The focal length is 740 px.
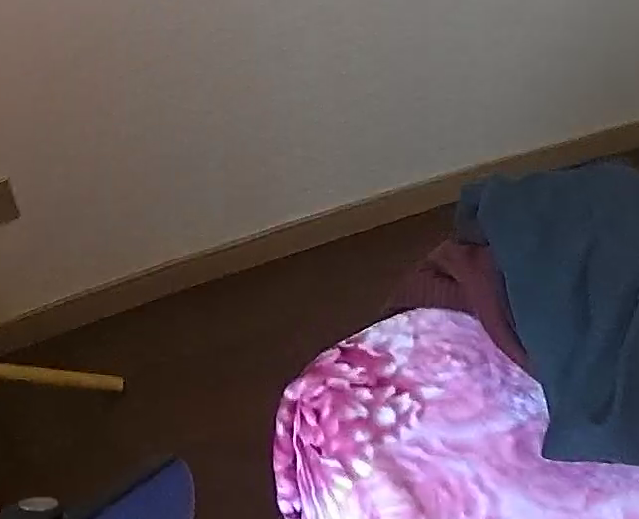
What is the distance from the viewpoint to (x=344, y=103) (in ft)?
5.223

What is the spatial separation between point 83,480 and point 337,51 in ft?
3.509

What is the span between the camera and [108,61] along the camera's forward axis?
4.703 ft

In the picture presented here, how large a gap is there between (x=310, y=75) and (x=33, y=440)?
1.038 meters

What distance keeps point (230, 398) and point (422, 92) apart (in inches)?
32.13

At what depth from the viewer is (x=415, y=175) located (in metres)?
1.763

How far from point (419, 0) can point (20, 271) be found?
1108 millimetres

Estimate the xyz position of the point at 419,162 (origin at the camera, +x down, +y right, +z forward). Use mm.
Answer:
(-235, 239, 1740)

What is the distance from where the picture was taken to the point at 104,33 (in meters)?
1.395

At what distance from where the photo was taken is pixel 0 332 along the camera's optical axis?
1.742 m

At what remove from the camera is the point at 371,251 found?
1.893 metres

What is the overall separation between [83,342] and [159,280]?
0.257m

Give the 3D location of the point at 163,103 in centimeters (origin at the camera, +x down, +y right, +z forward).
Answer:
(-33.3, -34.0, 152.0)

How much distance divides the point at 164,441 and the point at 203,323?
1.152ft

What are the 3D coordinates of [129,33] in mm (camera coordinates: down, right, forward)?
(-461, -399, 1412)

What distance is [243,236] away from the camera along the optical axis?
5.778 feet

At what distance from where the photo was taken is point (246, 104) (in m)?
1.554

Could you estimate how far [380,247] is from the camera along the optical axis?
1895 mm
